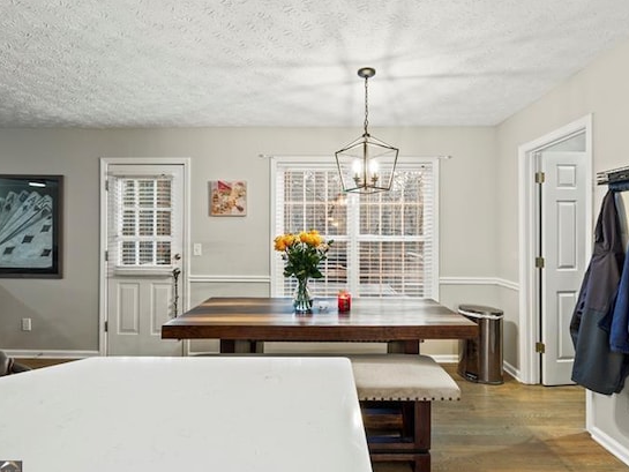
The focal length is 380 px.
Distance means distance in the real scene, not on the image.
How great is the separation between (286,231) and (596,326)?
2.67 metres

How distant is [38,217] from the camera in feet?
13.0

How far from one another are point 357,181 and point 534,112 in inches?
69.0

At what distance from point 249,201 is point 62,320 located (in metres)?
2.30

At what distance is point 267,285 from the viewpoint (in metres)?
3.94

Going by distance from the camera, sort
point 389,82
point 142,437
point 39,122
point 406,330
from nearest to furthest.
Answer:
point 142,437, point 406,330, point 389,82, point 39,122

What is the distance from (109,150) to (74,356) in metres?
2.15

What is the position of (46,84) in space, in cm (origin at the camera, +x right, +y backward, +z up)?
(-200, -289, 113)

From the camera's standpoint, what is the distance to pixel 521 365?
3.35 meters

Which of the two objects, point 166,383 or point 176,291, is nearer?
point 166,383

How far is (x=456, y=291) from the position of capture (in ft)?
12.7

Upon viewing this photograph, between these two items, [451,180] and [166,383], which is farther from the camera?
[451,180]

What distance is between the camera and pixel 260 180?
3925mm

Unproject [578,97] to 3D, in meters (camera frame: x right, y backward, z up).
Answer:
(1.82, -2.60, 0.95)

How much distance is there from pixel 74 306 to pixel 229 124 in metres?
2.48

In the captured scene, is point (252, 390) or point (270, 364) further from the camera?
point (270, 364)

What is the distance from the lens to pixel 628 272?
1.98m

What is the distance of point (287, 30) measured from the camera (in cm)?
211

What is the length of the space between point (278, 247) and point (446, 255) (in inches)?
80.6

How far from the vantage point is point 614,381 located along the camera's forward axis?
6.88 ft

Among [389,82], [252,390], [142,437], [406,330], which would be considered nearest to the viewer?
[142,437]

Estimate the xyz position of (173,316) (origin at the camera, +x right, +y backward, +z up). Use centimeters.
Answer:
(-144, -392, -83)

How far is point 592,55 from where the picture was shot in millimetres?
2364
